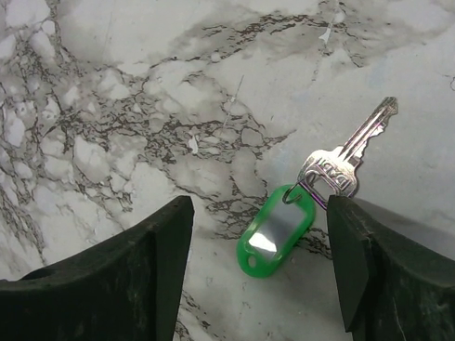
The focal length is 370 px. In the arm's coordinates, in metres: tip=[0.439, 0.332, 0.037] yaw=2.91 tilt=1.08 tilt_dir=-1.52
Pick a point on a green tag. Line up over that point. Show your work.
Green tag: at (279, 225)
Where the gripper would land: (279, 202)
Gap right in the image ≈ 0.000 m
Gap up in the image ≈ -0.010 m
Image right, in the arm's axes = (cos(yaw), sin(yaw)) = (cos(2.91), sin(2.91)) = (-0.973, 0.230)
Image up, in the arm's axes = (-sin(yaw), cos(yaw)) = (-0.230, -0.973)
Move = gap right × image right + gap up × image up = 0.000 × (-0.973, 0.230) + (-0.010) × (-0.230, -0.973) = (0.002, 0.010) m
Target = tip + move = (0.439, 0.332) + (0.002, 0.010) = (0.441, 0.342) m
Length of the move = √(0.002² + 0.010²) = 0.010 m
Lined up before the move (within 0.02 m)? 0.010 < 0.02, so yes
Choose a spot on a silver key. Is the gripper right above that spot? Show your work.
Silver key: at (335, 165)
Where the gripper would land: (279, 202)
Gap right in the image ≈ 0.026 m
Gap up in the image ≈ 0.015 m
Image right, in the arm's axes = (cos(yaw), sin(yaw)) = (cos(2.91), sin(2.91)) = (-0.973, 0.230)
Image up, in the arm's axes = (-sin(yaw), cos(yaw)) = (-0.230, -0.973)
Move = gap right × image right + gap up × image up = 0.026 × (-0.973, 0.230) + 0.015 × (-0.230, -0.973) = (-0.029, -0.009) m
Target = tip + move = (0.439, 0.332) + (-0.029, -0.009) = (0.410, 0.323) m
Length of the move = √((-0.029)² + (-0.009)²) = 0.030 m
Lined up (within 0.02 m)? 0.030 ≥ 0.02, so no
